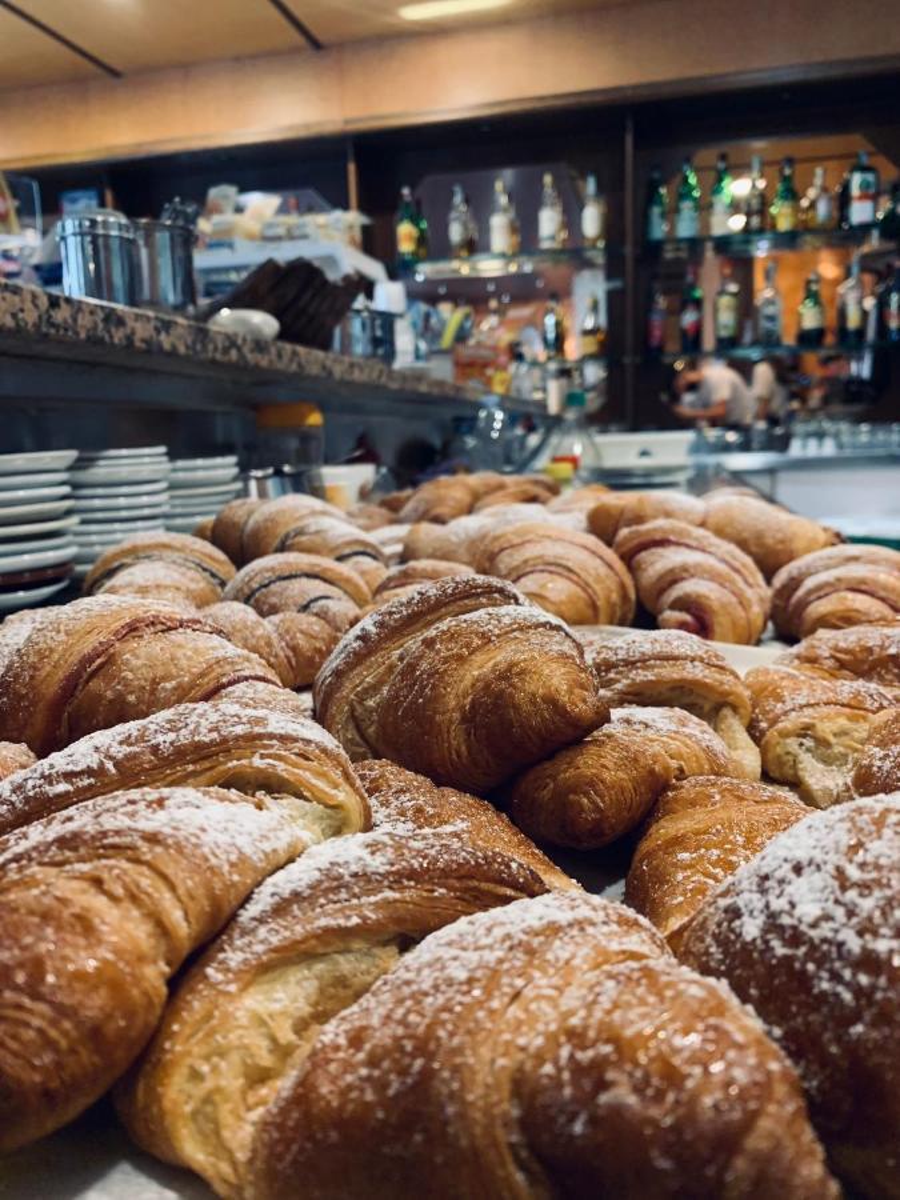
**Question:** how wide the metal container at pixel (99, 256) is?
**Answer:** 0.14 meters.

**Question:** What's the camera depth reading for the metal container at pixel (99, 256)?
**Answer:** 2.80 meters.

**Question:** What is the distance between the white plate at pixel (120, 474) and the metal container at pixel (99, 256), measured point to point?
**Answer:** 0.52 meters.

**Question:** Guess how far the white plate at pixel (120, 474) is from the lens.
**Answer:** 2.50 meters.

